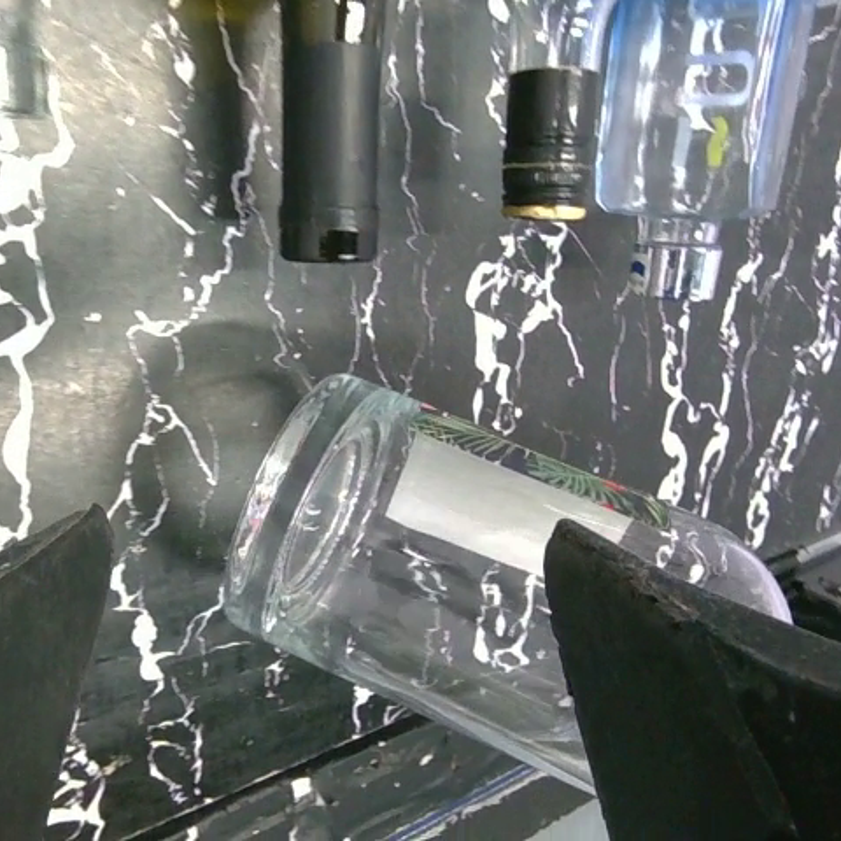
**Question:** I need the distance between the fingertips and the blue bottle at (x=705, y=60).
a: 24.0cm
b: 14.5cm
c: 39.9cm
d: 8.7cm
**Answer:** a: 24.0cm

